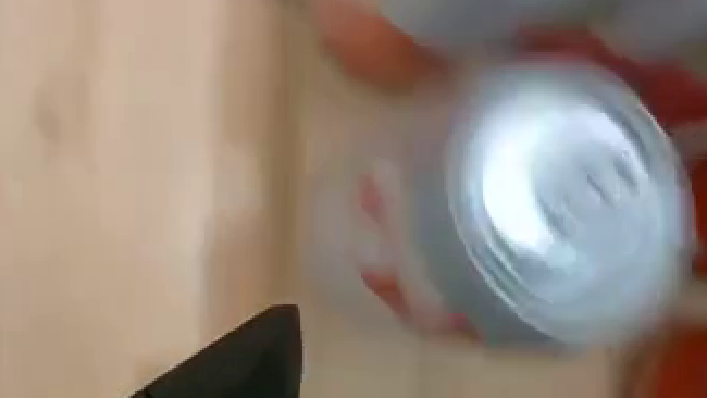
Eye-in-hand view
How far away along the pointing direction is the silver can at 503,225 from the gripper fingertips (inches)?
roughly 1.2 inches
